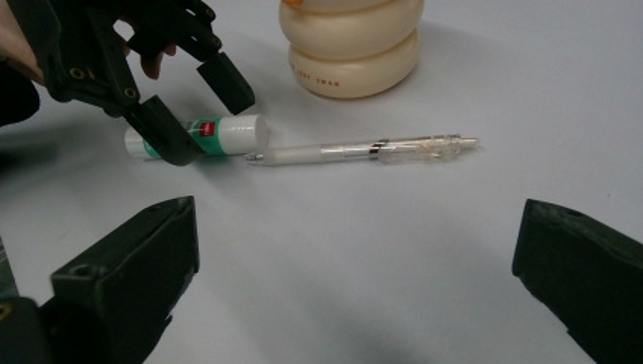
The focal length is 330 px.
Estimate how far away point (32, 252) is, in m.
0.206
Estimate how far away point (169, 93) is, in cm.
29.5
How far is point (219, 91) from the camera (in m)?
0.230
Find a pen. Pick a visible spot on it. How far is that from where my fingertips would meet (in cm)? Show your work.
Where the fingertips would meet: pixel (347, 201), depth ≈ 11.2 cm
Pen: pixel (434, 147), depth ≈ 19.8 cm
Forward = object depth - fingertip depth = 19.8 - 11.2 = 8.6 cm
Right of the fingertips ≈ 5.9 cm
Down from the fingertips ≈ -2.7 cm
Straight-line distance = √(forward² + right² + down²) = √(8.6² + 5.9² + (-2.7)²) = 10.8 cm
